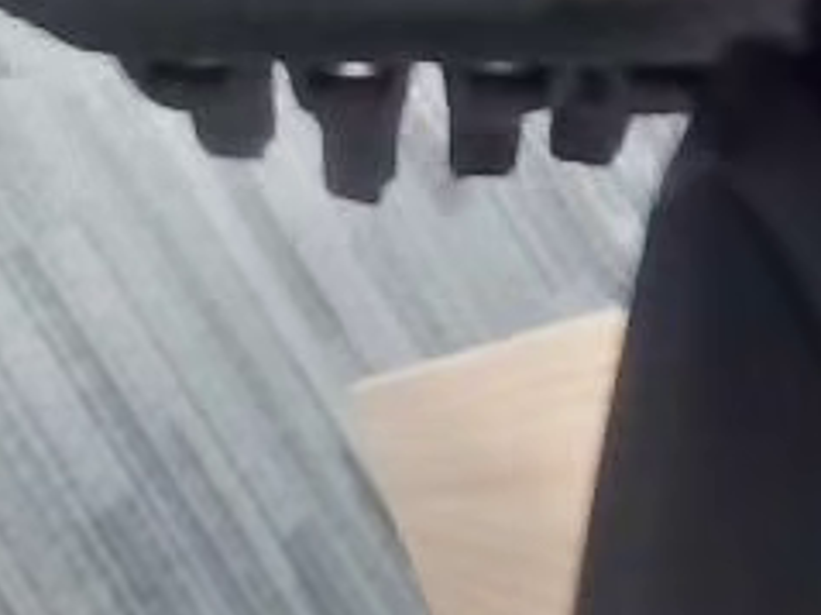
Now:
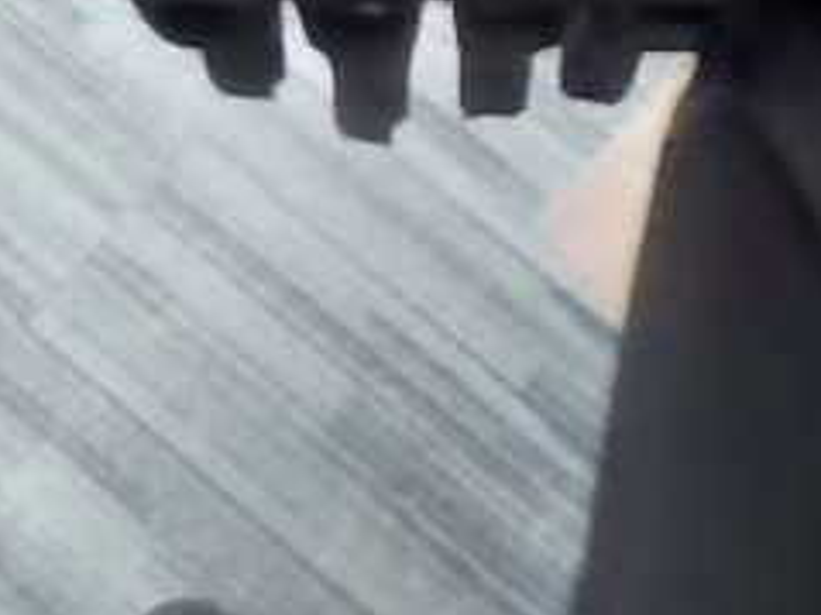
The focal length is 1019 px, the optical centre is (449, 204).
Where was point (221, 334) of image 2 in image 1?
[28, 406]
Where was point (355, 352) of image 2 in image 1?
[144, 456]
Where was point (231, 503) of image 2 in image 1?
out of view
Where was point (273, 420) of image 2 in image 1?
[47, 501]
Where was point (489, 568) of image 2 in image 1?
out of view
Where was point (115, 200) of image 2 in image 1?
out of view
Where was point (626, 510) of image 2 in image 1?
on the gripper
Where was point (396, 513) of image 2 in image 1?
out of view
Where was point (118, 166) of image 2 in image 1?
out of view
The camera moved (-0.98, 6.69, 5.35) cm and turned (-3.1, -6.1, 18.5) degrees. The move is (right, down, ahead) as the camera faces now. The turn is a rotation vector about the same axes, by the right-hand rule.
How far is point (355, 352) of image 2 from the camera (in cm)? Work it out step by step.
Match in image 1: (144, 456)
Lens distortion: small
With the camera's turn undone = (144, 456) rotated by (3.1, 6.1, -18.5) degrees = (343, 458)
Shift in y = 458 - 352 = 106 px
Pixels from centre = 458 - 204 = 254 px
Depth = (focal length × move down - pixels from centre × move ahead) / shift = (1019 × 6.69 - 254 × 5.35) / 106 = (6817.11 - 1358.9) / 106 = 5458.21 / 106 = 51.5 cm
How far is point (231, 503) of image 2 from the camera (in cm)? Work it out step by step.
Match in image 1: out of view, so can't triangulate
Depth by eye ≈ 49.4 cm
